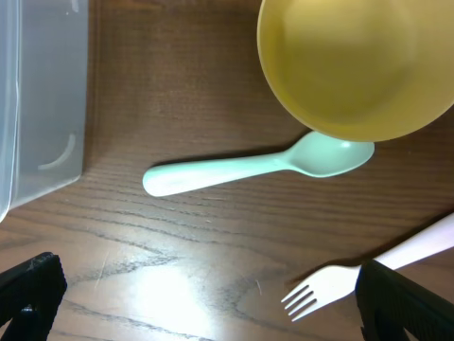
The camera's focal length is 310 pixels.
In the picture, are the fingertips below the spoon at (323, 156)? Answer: Yep
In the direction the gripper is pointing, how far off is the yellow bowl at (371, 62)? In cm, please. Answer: About 15 centimetres
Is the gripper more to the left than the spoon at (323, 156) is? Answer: Yep
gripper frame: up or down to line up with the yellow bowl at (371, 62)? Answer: Up
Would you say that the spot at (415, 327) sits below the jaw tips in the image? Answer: Yep
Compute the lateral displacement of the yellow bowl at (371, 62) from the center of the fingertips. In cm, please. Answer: Right 11 centimetres
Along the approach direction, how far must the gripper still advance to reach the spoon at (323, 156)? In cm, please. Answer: About 12 centimetres
